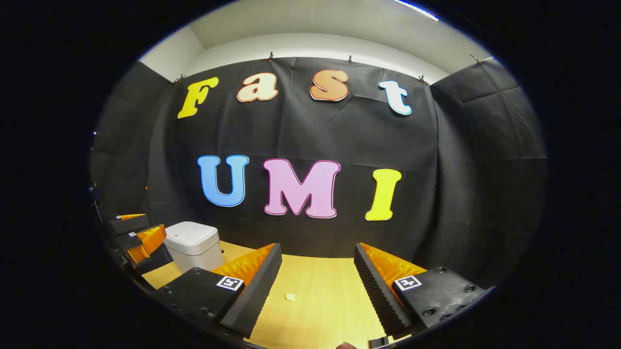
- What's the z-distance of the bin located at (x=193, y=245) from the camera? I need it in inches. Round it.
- 14 inches
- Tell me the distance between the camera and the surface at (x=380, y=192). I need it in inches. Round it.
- 29 inches
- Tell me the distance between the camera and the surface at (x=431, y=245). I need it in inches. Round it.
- 28 inches
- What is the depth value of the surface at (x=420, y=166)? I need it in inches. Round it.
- 29 inches
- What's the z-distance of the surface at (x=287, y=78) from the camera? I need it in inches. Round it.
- 29 inches
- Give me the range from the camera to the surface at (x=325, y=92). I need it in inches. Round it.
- 29 inches
